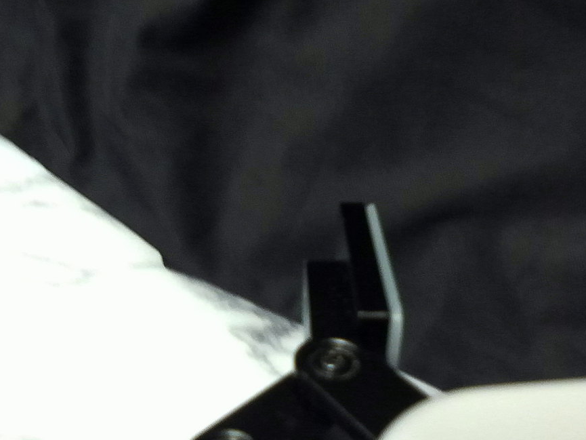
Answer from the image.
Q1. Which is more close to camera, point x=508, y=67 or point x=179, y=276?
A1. point x=508, y=67

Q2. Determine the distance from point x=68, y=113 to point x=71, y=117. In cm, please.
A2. 0.2 cm

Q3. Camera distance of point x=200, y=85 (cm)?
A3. 27.3 cm

